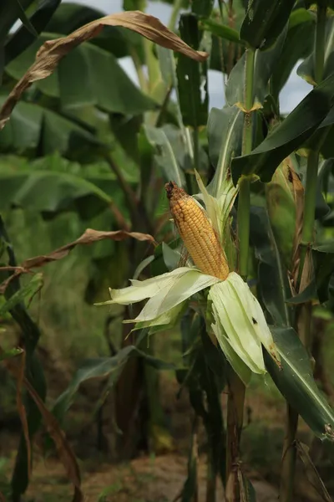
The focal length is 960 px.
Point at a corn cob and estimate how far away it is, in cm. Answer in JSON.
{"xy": [197, 233], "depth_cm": 144.9}
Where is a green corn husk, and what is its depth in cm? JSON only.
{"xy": [285, 210], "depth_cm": 169.5}
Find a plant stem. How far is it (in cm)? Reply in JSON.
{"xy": [243, 269], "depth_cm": 158.7}
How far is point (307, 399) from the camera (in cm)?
152.0
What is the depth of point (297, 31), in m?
1.946
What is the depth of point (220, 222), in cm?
150.7
